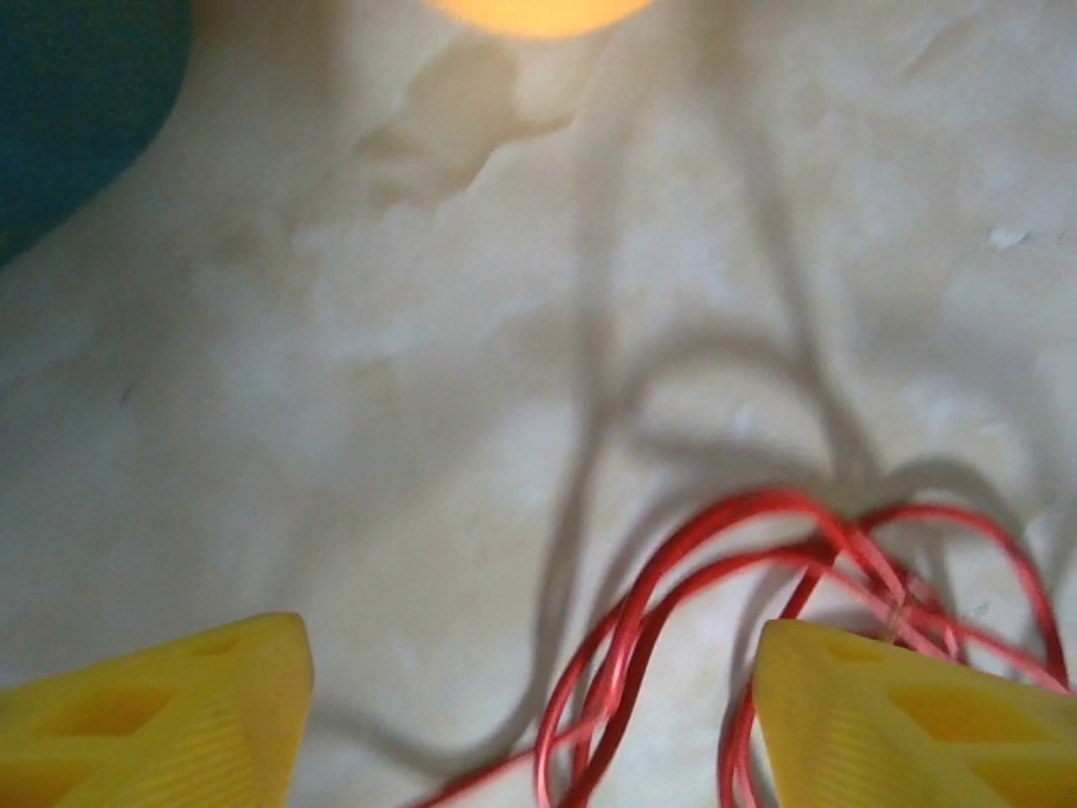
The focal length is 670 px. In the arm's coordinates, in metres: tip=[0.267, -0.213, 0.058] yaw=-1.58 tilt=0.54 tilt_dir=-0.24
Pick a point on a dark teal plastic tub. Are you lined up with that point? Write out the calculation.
Dark teal plastic tub: at (61, 138)
Where the gripper would land: (504, 588)
Gap right in the image ≈ -0.086 m
Gap up in the image ≈ 0.088 m
Image right, in the arm's axes = (cos(yaw), sin(yaw)) = (cos(-1.58), sin(-1.58)) = (-0.009, -1.000)
Image up, in the arm's axes = (-sin(yaw), cos(yaw)) = (1.000, -0.009)
Move = gap right × image right + gap up × image up = -0.086 × (-0.009, -1.000) + 0.088 × (1.000, -0.009) = (0.089, 0.085) m
Goal = tip + move = (0.267, -0.213) + (0.089, 0.085) = (0.356, -0.128) m
Length of the move = √(0.089² + 0.085²) = 0.123 m
Lined up (within 0.02 m)? 0.123 ≥ 0.02, so no
